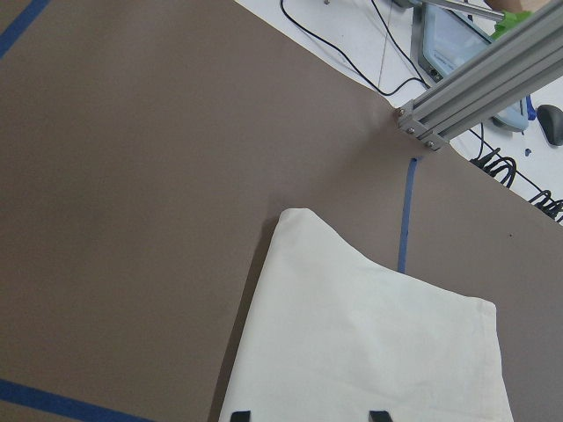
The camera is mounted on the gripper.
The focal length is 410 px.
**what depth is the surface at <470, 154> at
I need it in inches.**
About 29 in.

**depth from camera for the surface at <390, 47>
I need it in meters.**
About 0.75 m.

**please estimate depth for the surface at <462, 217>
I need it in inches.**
About 20 in.

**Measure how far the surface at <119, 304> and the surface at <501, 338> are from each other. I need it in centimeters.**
About 42 cm.

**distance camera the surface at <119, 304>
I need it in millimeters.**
About 278 mm.

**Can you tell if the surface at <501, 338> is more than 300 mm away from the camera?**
Yes.

